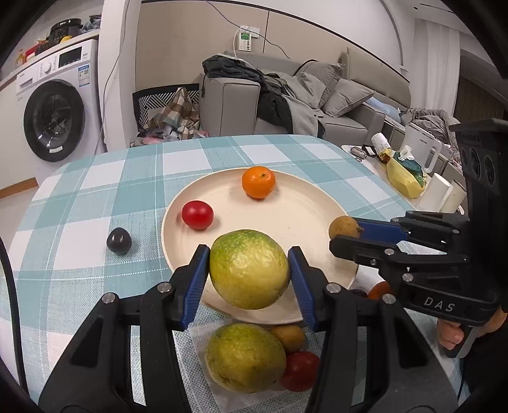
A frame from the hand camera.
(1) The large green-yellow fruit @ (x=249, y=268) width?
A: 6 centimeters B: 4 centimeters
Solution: B: 4 centimeters
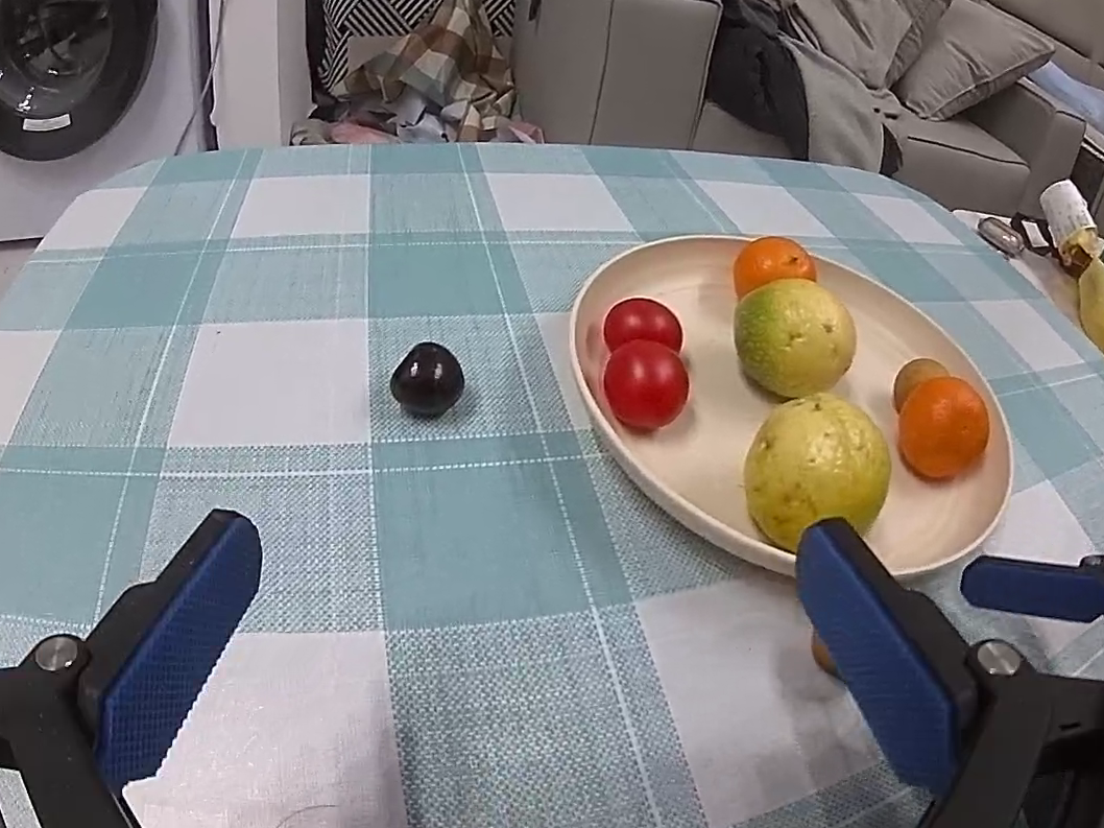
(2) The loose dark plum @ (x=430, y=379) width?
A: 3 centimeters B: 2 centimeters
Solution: A: 3 centimeters
